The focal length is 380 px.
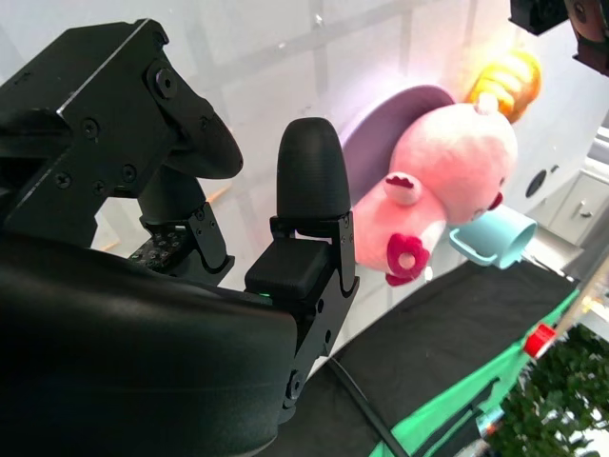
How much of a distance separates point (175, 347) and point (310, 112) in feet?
0.881

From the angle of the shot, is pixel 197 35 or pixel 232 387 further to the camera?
pixel 197 35

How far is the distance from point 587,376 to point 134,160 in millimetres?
4196

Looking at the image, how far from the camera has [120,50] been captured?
0.241 feet

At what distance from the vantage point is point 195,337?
6.2 centimetres

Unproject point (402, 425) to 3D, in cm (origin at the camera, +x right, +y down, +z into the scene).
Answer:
(20.5, 41.5, 79.8)

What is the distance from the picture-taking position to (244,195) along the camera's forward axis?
30.5 cm

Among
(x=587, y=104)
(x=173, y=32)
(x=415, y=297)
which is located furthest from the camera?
(x=415, y=297)

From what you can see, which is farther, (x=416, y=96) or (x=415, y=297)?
(x=415, y=297)

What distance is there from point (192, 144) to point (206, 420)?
6.4 cm

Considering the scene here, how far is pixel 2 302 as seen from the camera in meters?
0.047

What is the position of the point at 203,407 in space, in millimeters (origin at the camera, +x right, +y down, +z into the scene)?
(-18, 30, 65)

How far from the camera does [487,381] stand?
1.025 m

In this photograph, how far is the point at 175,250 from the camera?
12.6 centimetres

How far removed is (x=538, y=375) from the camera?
3.425m

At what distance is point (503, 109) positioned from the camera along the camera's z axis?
38.2cm

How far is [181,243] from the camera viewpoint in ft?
0.423

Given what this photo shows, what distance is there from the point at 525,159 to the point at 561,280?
1.975ft

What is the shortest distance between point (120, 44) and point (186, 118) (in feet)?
0.071

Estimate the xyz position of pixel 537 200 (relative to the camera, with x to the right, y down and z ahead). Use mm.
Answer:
(445, -60, 719)

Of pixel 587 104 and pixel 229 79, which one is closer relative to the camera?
pixel 229 79

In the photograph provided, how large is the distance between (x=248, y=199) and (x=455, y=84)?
9.93 inches

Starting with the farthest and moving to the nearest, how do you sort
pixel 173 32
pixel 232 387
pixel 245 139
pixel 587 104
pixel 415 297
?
pixel 415 297 → pixel 587 104 → pixel 245 139 → pixel 173 32 → pixel 232 387
